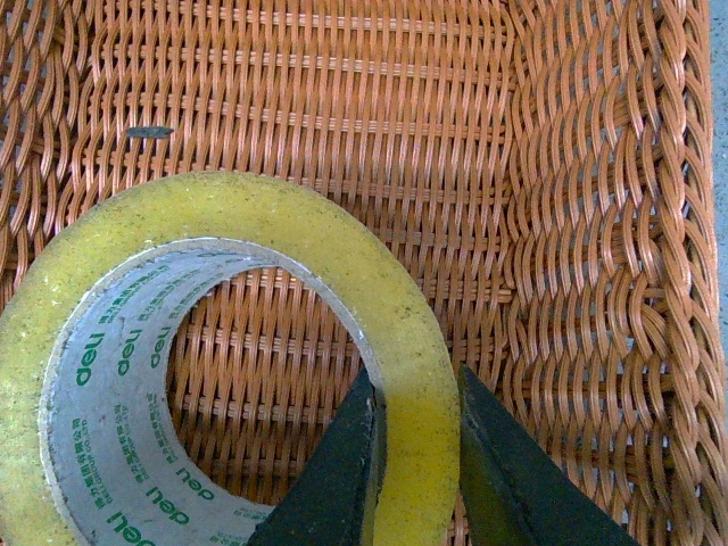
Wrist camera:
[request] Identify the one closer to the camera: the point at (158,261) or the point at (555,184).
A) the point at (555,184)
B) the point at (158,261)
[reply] B
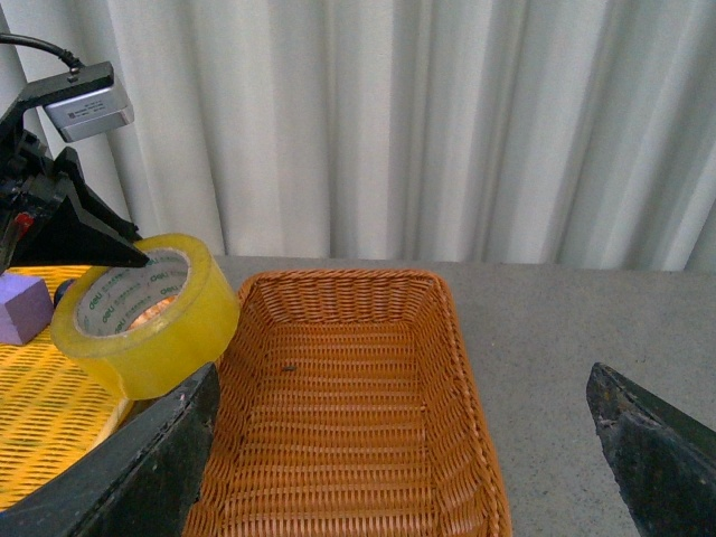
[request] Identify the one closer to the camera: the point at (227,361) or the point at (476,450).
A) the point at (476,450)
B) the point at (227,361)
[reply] A
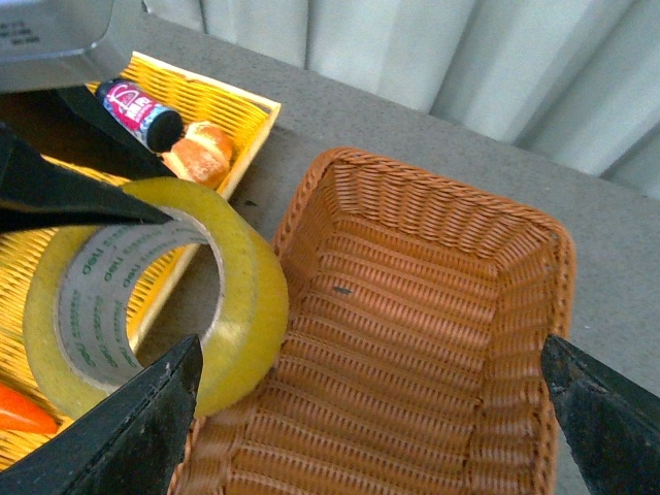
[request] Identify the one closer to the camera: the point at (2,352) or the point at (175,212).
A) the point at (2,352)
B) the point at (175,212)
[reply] B
